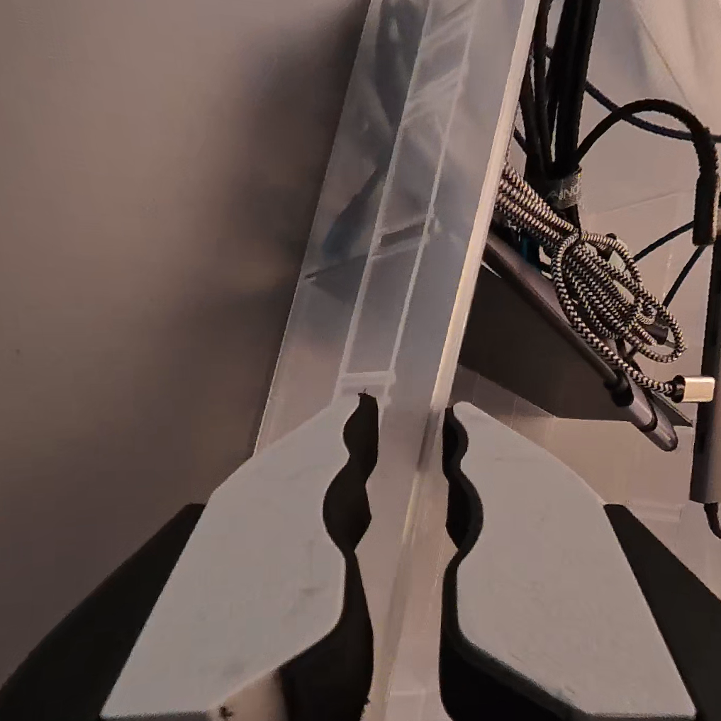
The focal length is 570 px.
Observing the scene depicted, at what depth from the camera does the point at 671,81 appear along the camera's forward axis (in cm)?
28.1

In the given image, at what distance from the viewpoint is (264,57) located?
0.22m

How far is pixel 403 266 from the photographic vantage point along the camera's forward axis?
0.16 metres

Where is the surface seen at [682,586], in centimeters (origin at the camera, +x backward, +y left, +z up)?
(-7.1, -4.5, -3.1)

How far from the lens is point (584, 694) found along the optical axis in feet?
0.19

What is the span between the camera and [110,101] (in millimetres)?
190

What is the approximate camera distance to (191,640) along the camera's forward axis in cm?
7.0

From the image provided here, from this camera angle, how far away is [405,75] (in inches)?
7.93

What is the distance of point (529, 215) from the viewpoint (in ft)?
0.61

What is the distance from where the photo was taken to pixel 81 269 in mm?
180
